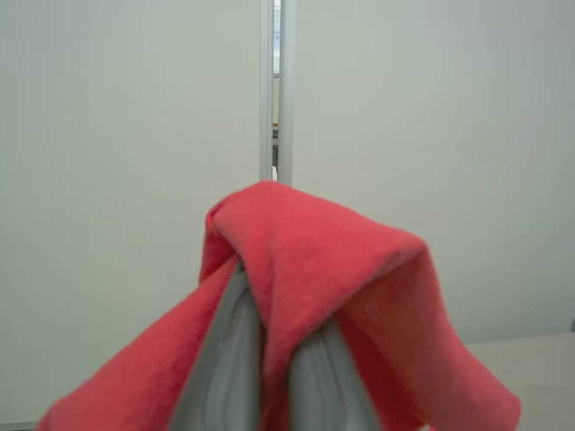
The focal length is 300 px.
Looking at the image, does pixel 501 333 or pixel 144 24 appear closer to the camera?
pixel 144 24

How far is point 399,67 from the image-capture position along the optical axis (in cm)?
70.8

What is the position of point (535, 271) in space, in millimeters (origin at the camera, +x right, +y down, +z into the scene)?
(774, 175, 912)

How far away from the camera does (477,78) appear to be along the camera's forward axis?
752 mm

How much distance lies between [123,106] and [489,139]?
91.2cm

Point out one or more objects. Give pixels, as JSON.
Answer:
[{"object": "red cloth", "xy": [316, 257]}]

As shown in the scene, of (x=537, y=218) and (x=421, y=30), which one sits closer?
(x=421, y=30)

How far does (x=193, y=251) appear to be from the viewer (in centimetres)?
70.2

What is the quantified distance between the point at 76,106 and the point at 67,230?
26.9cm

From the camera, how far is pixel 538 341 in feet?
1.628

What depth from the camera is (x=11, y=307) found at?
625 millimetres

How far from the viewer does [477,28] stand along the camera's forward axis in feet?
2.375

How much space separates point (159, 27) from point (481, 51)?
78.0 cm

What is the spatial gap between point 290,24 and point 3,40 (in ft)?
1.935

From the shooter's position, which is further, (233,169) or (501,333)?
(501,333)

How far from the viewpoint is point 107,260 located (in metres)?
0.658

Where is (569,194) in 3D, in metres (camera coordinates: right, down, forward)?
(0.860, -0.065, 0.882)

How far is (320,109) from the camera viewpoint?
27.27 inches
